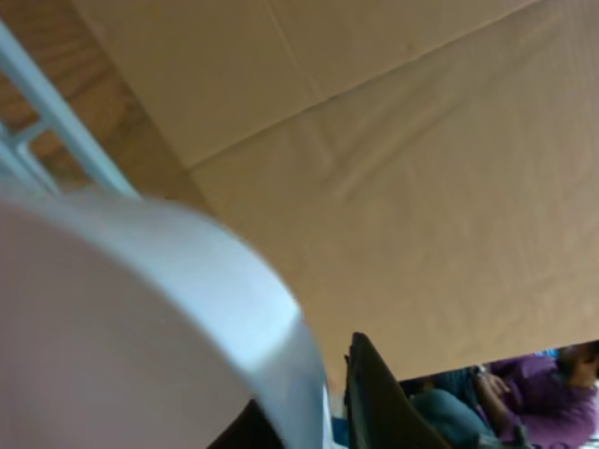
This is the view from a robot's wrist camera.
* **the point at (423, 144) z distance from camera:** 38.7cm
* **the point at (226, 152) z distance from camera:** 42.3cm
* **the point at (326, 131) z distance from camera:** 39.6cm
